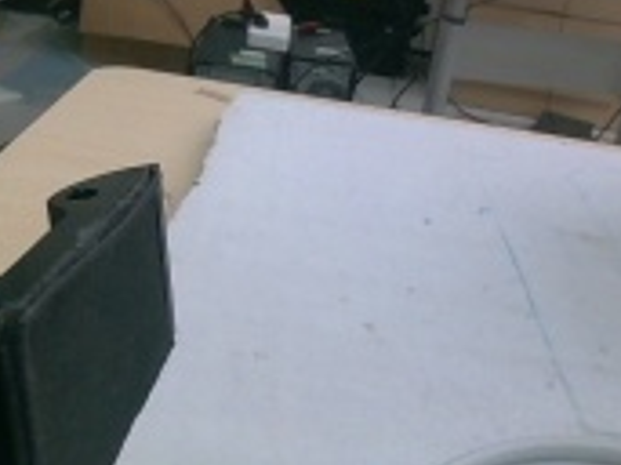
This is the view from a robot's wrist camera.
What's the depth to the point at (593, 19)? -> 263.4 cm.
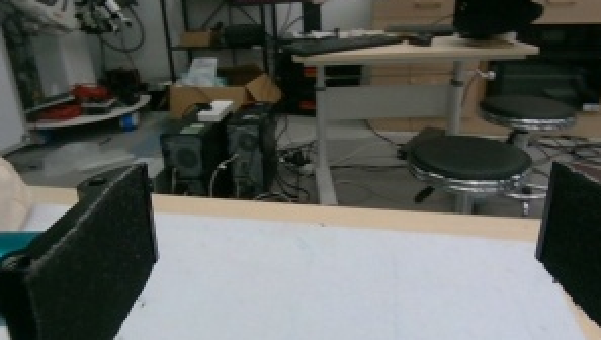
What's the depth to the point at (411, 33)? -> 170.7 cm.
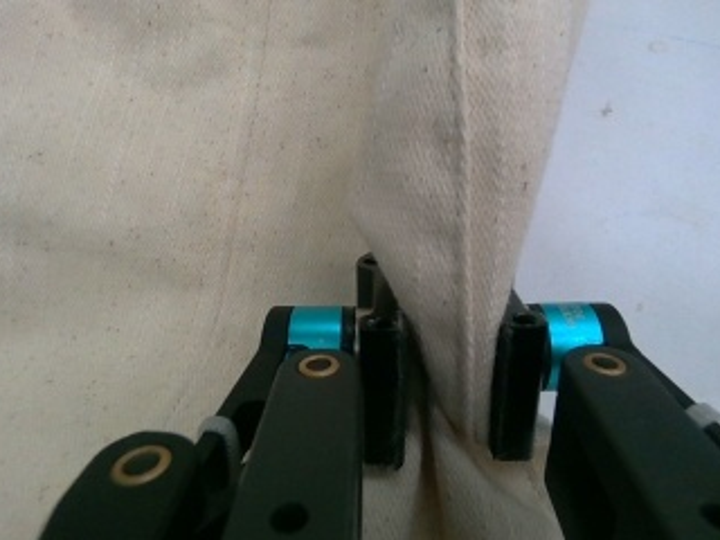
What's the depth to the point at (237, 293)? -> 14.0 cm.
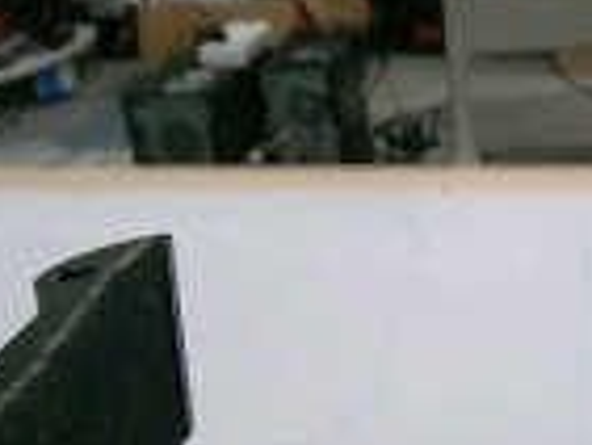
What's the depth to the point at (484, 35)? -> 196.9 cm.
